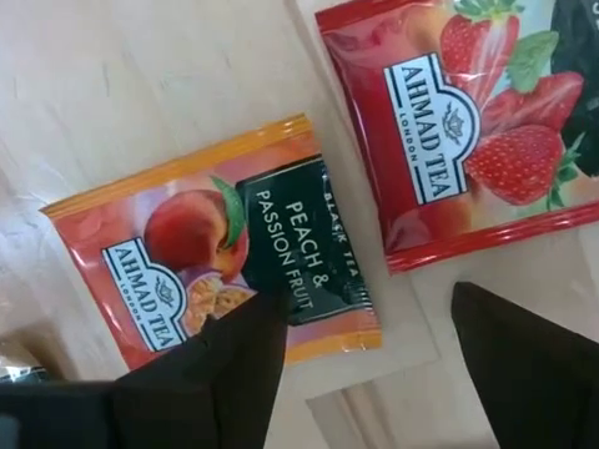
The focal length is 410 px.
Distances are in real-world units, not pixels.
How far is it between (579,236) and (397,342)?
0.052 metres

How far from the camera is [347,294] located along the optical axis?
0.103 metres

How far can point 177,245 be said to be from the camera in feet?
0.353

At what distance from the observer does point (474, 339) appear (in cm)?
9.1

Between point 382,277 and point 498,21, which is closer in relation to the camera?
point 498,21

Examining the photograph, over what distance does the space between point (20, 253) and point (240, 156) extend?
0.234 ft

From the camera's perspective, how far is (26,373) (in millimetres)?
128

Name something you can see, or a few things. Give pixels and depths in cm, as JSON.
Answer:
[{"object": "strawberry sachet", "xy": [509, 116], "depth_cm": 8.4}, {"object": "peach sachet", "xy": [222, 266], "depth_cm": 10.7}]

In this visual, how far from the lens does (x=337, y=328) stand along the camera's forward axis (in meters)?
0.107

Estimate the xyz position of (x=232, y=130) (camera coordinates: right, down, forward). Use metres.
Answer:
(-0.016, -0.022, 0.098)

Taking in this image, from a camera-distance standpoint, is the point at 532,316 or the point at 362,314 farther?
the point at 362,314

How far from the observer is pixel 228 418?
65mm

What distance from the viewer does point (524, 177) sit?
0.284 ft

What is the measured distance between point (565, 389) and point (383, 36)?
7.4cm

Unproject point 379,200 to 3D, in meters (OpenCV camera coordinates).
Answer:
(0.019, -0.006, 0.095)

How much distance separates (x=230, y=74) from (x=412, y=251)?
6.0cm

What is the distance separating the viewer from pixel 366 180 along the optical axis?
0.096 meters
